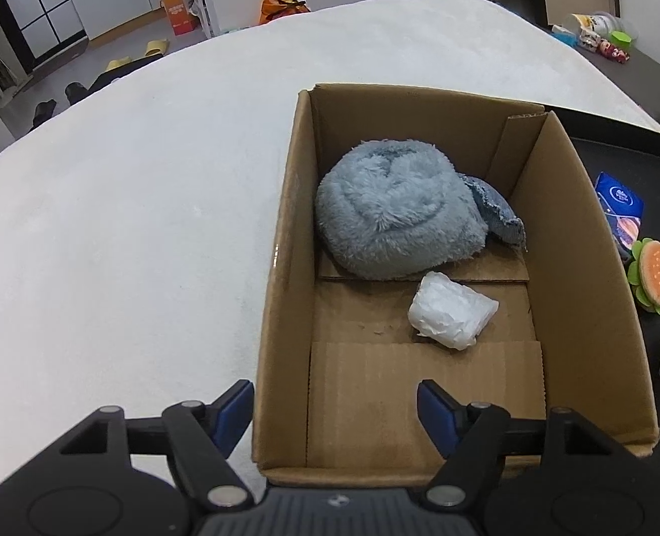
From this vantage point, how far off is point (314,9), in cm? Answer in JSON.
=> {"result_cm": 113.2}
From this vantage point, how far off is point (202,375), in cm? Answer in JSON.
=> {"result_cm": 20.3}
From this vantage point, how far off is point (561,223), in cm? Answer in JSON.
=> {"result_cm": 16.2}
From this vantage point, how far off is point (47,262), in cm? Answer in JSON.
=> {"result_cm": 26.7}
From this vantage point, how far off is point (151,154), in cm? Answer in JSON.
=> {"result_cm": 31.9}
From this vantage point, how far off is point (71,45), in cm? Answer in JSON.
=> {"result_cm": 179.1}
